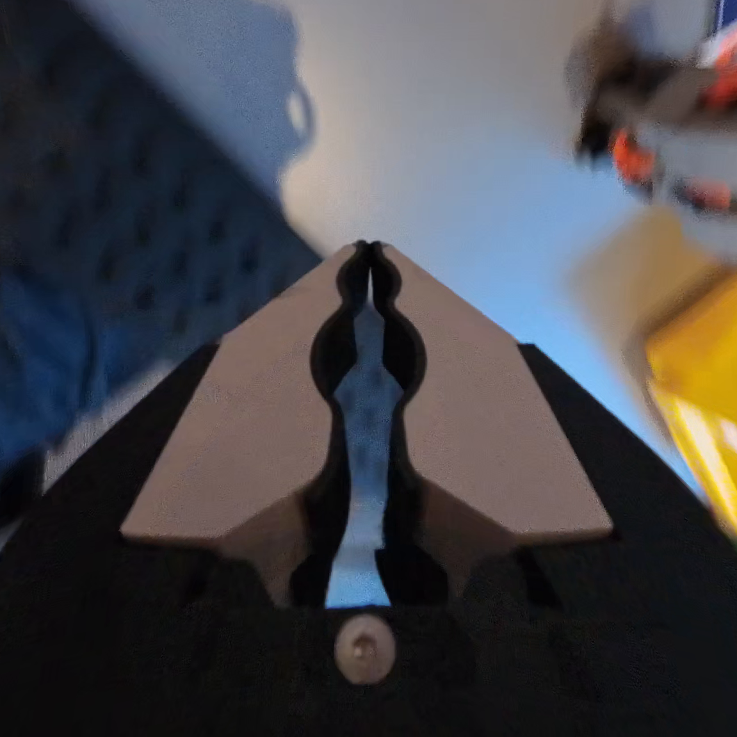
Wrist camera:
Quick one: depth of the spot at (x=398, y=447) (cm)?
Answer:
7.9 cm.
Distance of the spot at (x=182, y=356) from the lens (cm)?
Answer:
27.2 cm.
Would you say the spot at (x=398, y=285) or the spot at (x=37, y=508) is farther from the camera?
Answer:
The spot at (x=398, y=285).
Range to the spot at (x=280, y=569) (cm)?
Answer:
7.9 cm.
